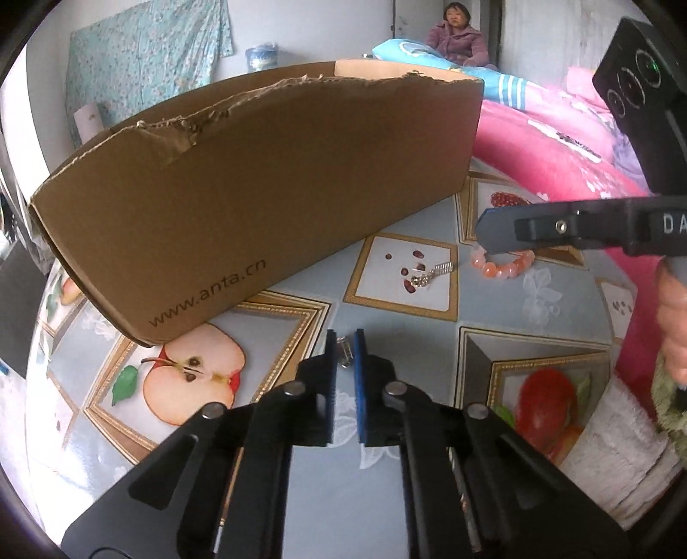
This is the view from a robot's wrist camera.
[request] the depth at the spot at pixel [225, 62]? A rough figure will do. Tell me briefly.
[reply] Roughly 1.37 metres from the viewpoint.
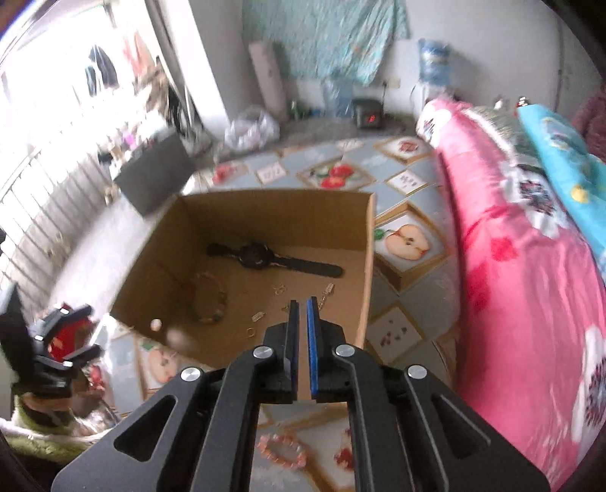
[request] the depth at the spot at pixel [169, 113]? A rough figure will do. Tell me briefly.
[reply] Roughly 1.52 metres from the viewpoint.
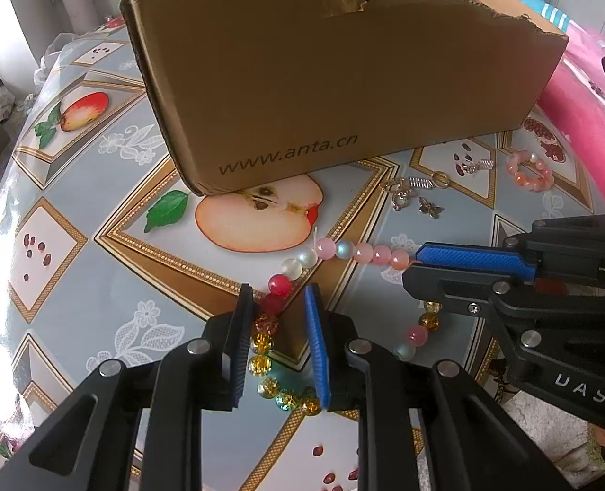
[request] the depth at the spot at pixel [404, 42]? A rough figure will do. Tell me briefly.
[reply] Roughly 0.09 metres from the viewpoint.
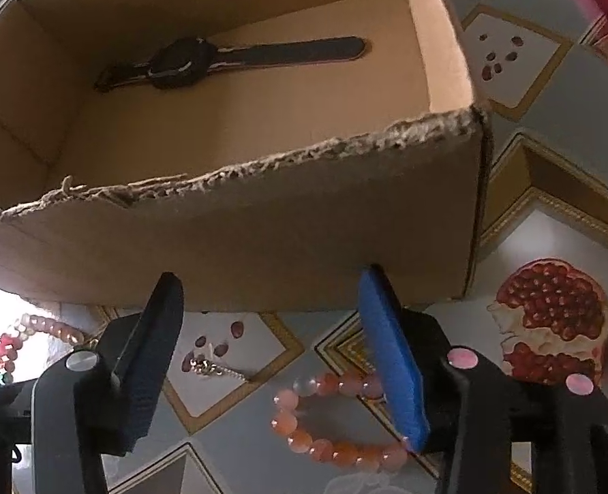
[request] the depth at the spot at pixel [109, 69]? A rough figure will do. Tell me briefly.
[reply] Roughly 0.31 metres from the viewpoint.
